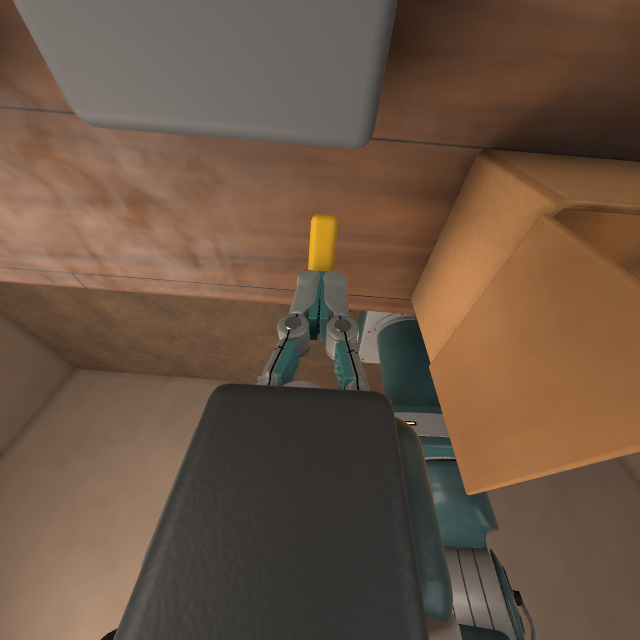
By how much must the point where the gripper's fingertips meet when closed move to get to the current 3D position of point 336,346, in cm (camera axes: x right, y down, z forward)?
(0.6, 2.2, -3.0)

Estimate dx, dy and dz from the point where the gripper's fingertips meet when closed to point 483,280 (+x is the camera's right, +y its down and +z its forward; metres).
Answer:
(0.100, -0.012, 0.026)

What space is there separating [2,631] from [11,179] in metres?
2.22

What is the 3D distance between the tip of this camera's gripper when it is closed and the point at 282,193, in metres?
0.12

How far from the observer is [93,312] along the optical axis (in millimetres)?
1479

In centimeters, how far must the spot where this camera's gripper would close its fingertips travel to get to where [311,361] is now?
166.6

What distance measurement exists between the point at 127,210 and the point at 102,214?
0.084ft

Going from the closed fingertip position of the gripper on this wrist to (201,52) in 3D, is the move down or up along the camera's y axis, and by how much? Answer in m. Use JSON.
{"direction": "up", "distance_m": 0.090}

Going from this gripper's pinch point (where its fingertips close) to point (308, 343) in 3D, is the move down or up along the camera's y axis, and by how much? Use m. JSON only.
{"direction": "down", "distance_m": 0.022}

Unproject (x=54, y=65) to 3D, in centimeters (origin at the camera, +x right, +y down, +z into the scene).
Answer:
(-10.7, -10.2, 9.6)

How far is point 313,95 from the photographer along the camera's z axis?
0.10 meters

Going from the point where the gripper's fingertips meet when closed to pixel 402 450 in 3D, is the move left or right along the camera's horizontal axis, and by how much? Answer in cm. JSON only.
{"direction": "right", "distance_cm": 1.8}

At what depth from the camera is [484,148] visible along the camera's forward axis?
162 millimetres

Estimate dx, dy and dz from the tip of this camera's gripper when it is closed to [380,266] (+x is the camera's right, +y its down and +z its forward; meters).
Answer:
(0.059, -0.041, 0.115)

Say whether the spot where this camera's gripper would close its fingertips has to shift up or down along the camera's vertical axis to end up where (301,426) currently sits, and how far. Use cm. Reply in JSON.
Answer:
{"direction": "down", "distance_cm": 2.8}

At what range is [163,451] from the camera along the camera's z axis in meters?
1.66

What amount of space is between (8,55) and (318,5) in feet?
0.66

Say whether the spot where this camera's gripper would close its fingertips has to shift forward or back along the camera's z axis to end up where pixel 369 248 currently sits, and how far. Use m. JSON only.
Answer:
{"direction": "forward", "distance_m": 0.102}

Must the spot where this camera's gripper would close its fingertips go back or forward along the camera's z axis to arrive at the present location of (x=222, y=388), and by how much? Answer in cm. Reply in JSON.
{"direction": "back", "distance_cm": 7.9}

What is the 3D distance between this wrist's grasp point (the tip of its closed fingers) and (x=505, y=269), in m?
0.10
